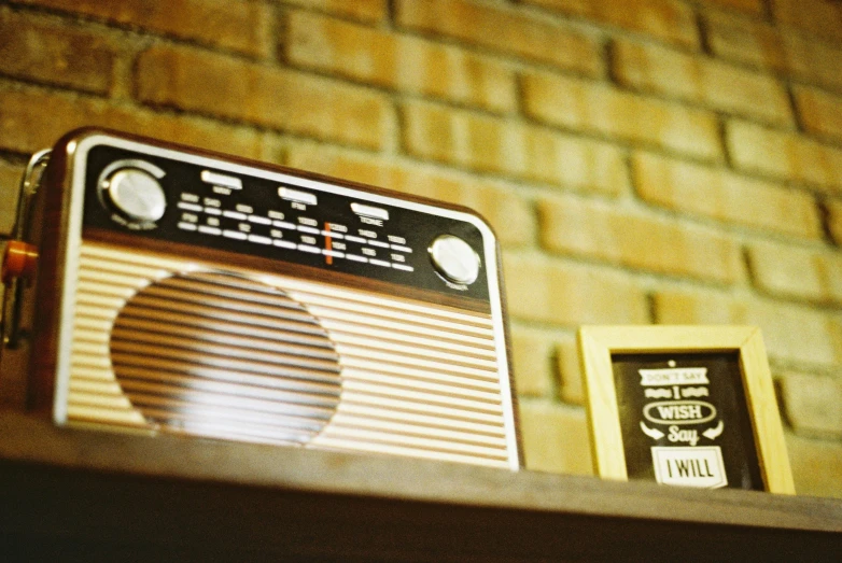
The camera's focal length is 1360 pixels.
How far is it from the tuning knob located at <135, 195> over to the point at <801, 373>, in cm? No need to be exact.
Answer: 65
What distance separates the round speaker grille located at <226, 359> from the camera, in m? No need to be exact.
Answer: 0.70
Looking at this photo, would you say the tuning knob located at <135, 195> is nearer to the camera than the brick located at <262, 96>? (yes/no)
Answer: Yes
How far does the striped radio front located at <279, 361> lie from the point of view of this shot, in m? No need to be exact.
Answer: 0.71
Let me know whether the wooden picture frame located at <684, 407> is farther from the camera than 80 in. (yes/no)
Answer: No
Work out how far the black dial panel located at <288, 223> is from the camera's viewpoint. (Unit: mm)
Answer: 755
